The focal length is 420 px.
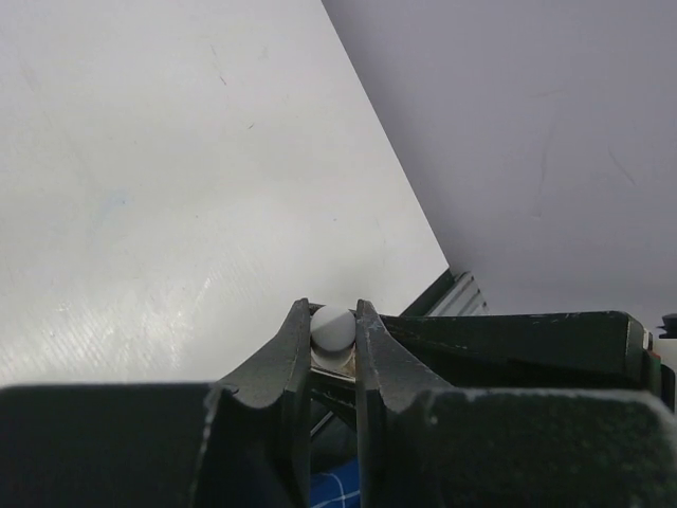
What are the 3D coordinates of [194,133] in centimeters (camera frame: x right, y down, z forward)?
(-17.5, -15.1, 49.4)

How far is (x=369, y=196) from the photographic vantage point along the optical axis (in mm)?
683

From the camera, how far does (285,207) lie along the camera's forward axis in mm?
558

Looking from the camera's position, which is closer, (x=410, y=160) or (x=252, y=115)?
(x=252, y=115)

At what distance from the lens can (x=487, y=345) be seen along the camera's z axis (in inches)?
6.01

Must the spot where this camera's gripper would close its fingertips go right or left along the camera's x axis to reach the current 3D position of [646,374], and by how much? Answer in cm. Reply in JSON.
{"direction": "right", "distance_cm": 9.7}

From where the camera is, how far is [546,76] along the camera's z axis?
61.9 centimetres

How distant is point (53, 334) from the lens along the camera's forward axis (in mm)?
355

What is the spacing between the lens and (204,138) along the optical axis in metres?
0.50

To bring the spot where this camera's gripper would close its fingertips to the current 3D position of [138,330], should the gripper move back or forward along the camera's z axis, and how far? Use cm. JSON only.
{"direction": "forward", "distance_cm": 25.1}

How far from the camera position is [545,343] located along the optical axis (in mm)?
145

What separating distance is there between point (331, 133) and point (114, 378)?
45.9 cm

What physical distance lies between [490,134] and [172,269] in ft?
1.81

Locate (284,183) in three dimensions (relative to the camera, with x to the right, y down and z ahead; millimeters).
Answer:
(-78, -105, 567)

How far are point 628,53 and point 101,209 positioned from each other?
2.224ft

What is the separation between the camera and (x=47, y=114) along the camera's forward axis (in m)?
0.39

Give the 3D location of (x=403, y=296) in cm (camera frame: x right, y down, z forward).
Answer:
(10.2, 5.9, 67.7)

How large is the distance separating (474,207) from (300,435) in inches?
29.36

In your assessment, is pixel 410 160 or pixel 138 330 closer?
pixel 138 330

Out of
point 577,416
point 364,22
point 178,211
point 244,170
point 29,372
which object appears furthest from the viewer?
point 364,22

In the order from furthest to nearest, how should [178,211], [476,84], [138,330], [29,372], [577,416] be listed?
[476,84]
[178,211]
[138,330]
[29,372]
[577,416]

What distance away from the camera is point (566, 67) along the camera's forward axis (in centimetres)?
59.8

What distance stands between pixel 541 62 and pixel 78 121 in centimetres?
61.9

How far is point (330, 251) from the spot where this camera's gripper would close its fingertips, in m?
0.45

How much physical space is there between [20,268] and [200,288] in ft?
0.52

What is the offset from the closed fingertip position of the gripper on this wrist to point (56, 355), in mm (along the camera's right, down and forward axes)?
(-243, 64, 203)

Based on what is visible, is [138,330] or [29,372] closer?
[29,372]
